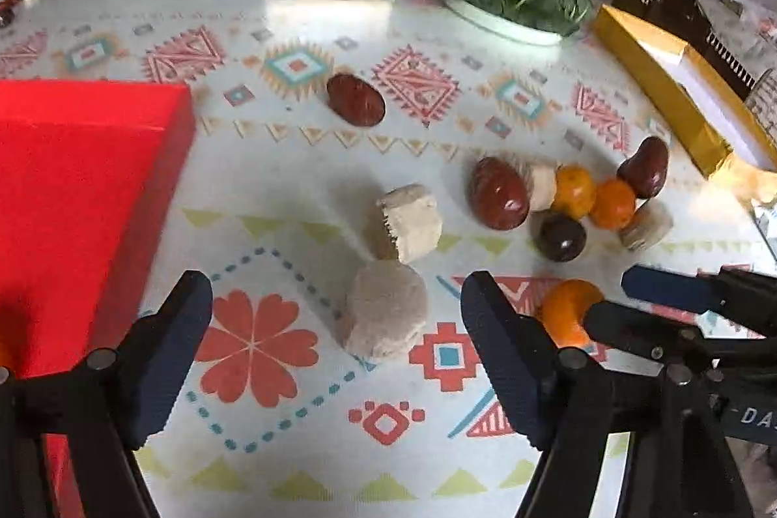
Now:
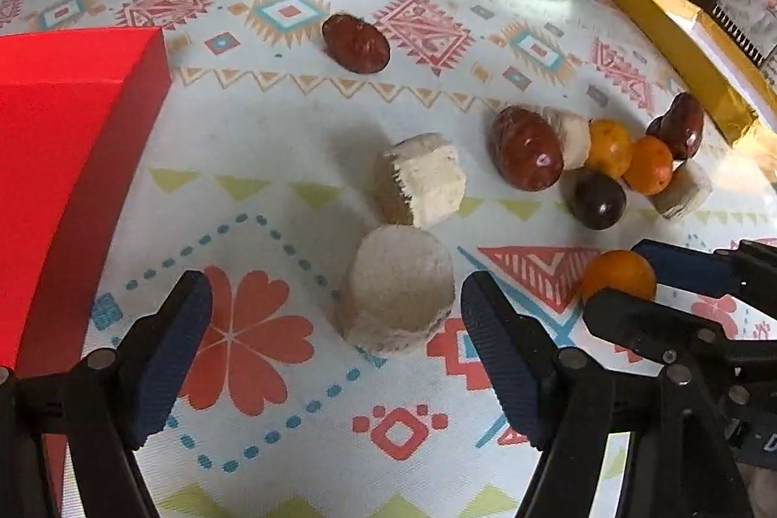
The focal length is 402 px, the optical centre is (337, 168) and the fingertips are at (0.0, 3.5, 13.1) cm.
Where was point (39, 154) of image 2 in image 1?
[81, 190]
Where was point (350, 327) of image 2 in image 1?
[347, 339]
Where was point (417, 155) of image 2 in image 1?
[402, 203]
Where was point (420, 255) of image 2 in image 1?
[402, 283]
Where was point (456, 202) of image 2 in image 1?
[435, 241]
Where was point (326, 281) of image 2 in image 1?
[329, 302]
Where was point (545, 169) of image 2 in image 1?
[512, 212]
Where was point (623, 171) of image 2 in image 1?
[588, 211]
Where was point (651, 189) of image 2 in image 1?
[614, 226]
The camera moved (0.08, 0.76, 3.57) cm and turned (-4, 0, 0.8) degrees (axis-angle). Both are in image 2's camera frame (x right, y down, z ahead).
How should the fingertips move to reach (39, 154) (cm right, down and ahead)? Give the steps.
Same point in image 1: (81, 190)
Lens distortion: too large to triangulate
Estimated depth ≈ 15.1 cm
Right of the camera ≈ -14.0 cm
Down from the camera ≈ -0.7 cm
From the fingertips = (right, down, depth) − fingertips = (-14.0, -0.7, 15.1) − (0.0, 3.5, 13.1) = (-14.0, -4.2, 2.0) cm
Between the fingers? no
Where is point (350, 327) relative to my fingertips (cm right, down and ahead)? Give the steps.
Same point in image 1: (347, 339)
Lens distortion: too large to triangulate
Estimated depth ≈ 11.5 cm
Right of the camera ≈ 0.4 cm
Down from the camera ≈ 4.8 cm
From the fingertips = (right, down, depth) − fingertips = (0.4, 4.8, 11.5) − (0.0, 3.5, 13.1) = (0.4, 1.3, -1.6) cm
Between the fingers? yes
